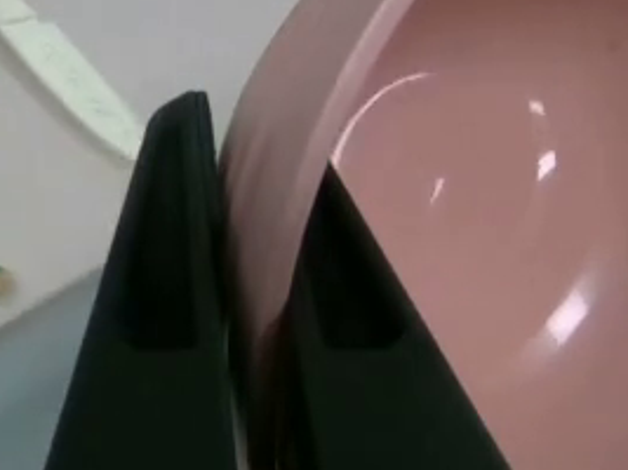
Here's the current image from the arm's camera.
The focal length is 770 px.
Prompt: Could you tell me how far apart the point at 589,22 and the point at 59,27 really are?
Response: Somewhere around 29.8 centimeters.

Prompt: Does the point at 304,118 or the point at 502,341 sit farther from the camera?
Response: The point at 502,341 is the more distant one.

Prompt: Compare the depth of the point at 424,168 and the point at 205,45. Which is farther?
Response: The point at 205,45 is further away.

